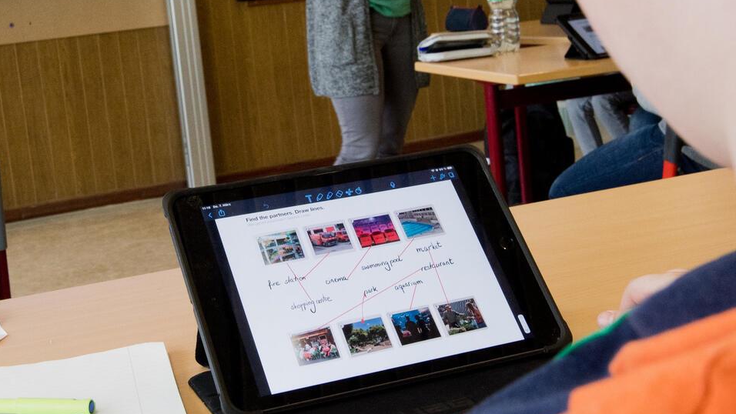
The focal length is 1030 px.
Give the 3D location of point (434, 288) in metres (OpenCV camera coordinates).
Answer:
(0.06, 0.07, 0.93)

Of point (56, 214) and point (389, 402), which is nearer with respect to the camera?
point (389, 402)

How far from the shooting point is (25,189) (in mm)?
4562

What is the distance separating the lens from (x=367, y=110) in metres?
3.39

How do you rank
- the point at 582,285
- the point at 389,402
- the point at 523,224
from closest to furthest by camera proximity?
the point at 389,402
the point at 582,285
the point at 523,224

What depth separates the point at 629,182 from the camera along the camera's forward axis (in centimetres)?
233

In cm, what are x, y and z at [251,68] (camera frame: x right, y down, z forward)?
(-56, -66, 490)

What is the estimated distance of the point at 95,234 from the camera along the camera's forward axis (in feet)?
14.3

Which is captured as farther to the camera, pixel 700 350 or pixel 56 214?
pixel 56 214

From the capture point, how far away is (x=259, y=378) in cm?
85

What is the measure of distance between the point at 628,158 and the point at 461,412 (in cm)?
164

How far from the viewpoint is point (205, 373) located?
92cm

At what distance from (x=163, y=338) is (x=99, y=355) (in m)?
0.08

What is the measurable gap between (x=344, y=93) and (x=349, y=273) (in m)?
2.48

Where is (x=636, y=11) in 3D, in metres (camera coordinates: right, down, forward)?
(0.09, -0.07, 0.36)

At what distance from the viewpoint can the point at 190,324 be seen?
1057mm

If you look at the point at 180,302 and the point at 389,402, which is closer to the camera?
the point at 389,402

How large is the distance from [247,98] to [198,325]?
13.4 ft

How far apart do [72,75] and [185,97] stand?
0.52 m

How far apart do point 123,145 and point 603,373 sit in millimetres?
4575

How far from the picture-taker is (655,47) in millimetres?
365

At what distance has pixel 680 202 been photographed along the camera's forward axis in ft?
4.48

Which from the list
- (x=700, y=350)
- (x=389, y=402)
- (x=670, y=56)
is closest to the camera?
(x=700, y=350)
